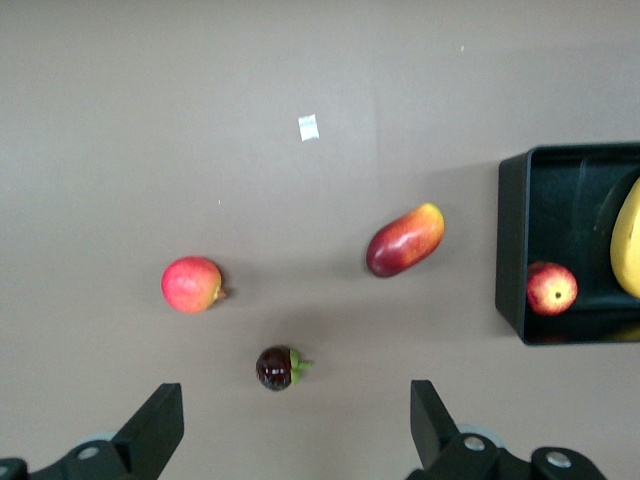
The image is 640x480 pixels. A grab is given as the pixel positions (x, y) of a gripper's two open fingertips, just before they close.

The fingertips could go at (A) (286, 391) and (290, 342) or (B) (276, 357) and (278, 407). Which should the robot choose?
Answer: A

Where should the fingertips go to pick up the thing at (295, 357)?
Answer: [[276, 393], [284, 339]]

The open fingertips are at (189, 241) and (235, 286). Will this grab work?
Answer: No

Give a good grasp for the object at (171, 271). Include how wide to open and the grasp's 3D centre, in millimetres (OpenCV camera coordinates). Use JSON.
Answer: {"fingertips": [[171, 257], [213, 308]], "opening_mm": 90, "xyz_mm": [-179, 54, 532]}

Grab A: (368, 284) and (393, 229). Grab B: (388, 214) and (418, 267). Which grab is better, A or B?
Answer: B

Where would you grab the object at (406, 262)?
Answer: [[387, 214], [420, 265]]

